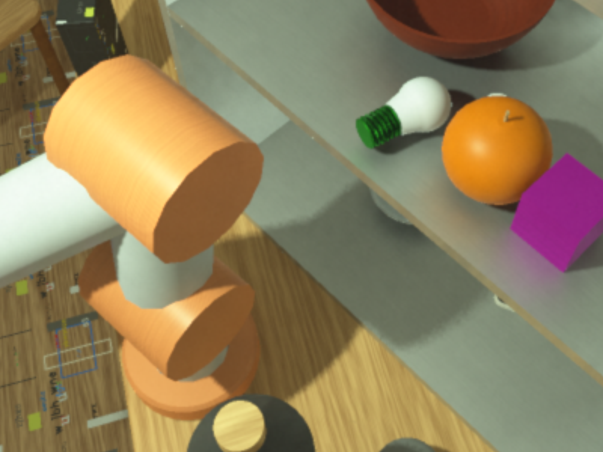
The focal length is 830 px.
Is the box located at (88,17) more distant from the camera than 2 m? (yes/no) -> no
What's the spatial distance between pixel (297,160) and the box located at (88,17)? -> 0.273 m
What's the camera's distance to pixel (297,160)? -> 0.954 m
How far back from the lens is pixel (457,161)? -> 0.556 m
Tell me the depth offset from pixel (492,180) to pixel (376,317). -> 0.312 m
How much distance separates the camera from pixel (541,421)? -> 0.798 m
What's the extra depth of pixel (505,320) beyond pixel (484,202)? -> 0.278 m
